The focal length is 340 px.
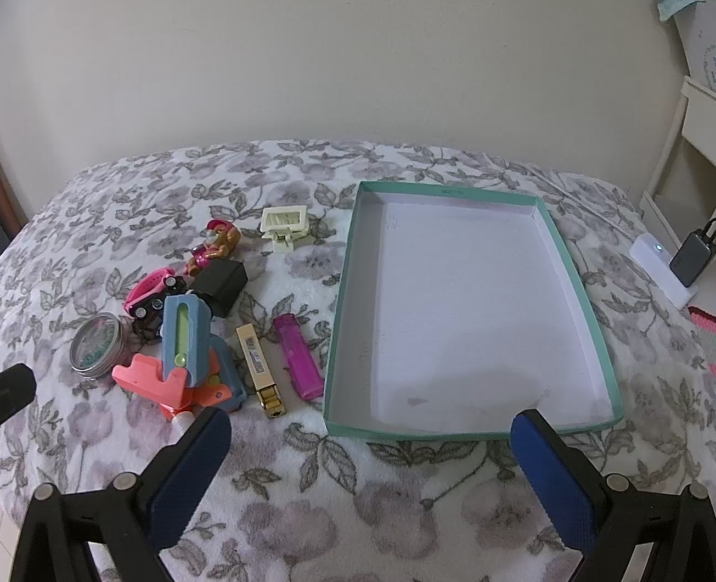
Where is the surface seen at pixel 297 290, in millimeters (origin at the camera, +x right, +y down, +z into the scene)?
(-58, 0, 323)

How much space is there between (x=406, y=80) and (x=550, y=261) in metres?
0.370

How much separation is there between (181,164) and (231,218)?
0.267 meters

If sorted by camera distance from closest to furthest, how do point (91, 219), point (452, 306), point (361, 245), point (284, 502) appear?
point (284, 502) → point (452, 306) → point (361, 245) → point (91, 219)

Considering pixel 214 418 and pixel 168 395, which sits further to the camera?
pixel 168 395

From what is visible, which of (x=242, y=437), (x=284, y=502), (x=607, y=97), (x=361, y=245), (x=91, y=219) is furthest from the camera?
(x=91, y=219)

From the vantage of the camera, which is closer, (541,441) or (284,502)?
(541,441)

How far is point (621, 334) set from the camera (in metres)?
0.271

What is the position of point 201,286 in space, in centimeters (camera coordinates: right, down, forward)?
(-14.6, -0.6, 29.2)

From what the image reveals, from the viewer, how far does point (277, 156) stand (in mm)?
522

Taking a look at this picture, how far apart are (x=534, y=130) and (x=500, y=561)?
0.601 metres

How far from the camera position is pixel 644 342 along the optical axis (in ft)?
0.858

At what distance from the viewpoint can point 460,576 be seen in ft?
0.498

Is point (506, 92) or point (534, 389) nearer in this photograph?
point (534, 389)

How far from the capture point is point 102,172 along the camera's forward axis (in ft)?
1.981

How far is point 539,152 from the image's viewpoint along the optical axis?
502 mm

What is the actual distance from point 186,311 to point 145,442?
0.389 ft

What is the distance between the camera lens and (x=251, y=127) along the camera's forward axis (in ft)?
1.909

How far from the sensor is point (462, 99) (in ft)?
1.575

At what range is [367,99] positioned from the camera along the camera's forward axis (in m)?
0.514

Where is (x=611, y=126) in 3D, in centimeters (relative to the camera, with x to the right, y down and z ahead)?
(44.7, -30.4, 42.4)

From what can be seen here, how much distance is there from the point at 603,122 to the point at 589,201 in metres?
0.170

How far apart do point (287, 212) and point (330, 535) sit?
1.031 feet
